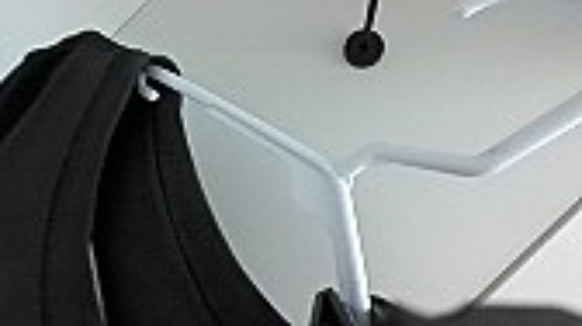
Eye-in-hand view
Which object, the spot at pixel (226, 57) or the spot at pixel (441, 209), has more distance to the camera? The spot at pixel (226, 57).
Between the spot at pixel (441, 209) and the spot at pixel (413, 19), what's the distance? 7.8 inches.
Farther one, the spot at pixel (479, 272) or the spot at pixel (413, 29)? The spot at pixel (413, 29).
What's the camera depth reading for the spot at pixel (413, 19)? 12.6 inches.
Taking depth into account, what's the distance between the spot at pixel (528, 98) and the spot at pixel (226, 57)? 12.1 inches.
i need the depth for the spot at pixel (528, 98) 11.6 inches.
